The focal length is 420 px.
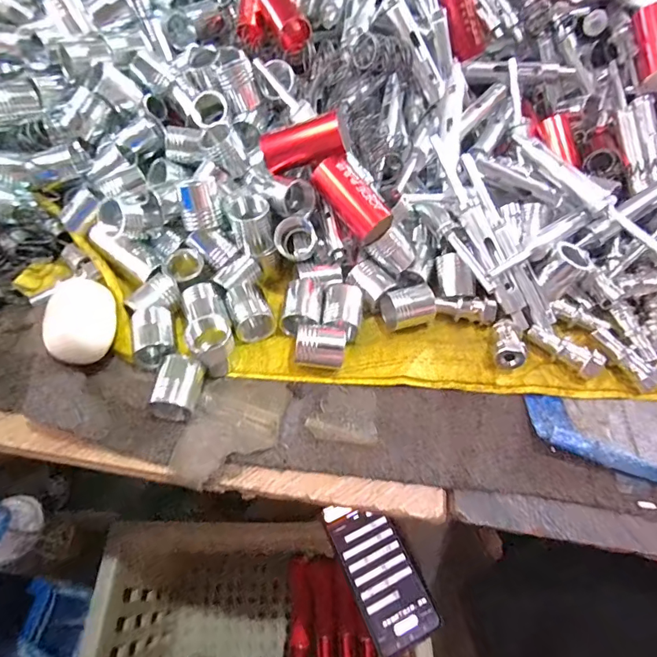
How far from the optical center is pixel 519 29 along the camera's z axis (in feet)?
1.366

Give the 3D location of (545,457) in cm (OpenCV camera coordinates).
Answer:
(14.0, 8.4, 27.5)

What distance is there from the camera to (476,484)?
26.2 cm

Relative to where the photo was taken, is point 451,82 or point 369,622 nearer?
point 451,82

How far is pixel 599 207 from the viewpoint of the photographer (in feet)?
1.106

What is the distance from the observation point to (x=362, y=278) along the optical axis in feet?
1.073

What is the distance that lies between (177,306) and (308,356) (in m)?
0.103

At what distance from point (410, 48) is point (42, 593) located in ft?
2.111

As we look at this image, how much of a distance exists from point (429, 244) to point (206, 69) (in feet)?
0.772

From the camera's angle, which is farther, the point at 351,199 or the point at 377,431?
the point at 351,199

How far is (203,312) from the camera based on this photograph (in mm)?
297

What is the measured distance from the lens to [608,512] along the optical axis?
0.260 metres

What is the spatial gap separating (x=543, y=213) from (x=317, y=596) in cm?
63.0

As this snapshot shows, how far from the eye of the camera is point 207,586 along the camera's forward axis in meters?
0.712

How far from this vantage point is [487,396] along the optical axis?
29.6 centimetres

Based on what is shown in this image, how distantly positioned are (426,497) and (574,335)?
18.0 centimetres

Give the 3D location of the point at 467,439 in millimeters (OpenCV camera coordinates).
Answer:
(90, 73, 277)

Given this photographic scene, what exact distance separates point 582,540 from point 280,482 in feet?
0.597

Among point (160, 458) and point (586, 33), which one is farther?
point (586, 33)

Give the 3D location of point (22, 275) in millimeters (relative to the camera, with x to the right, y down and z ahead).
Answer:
(-231, -40, 321)

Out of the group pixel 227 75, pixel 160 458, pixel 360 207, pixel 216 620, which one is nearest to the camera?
pixel 160 458

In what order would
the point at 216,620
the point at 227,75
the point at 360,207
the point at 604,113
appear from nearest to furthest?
1. the point at 360,207
2. the point at 227,75
3. the point at 604,113
4. the point at 216,620

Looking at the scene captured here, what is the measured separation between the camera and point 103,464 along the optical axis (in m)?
0.257
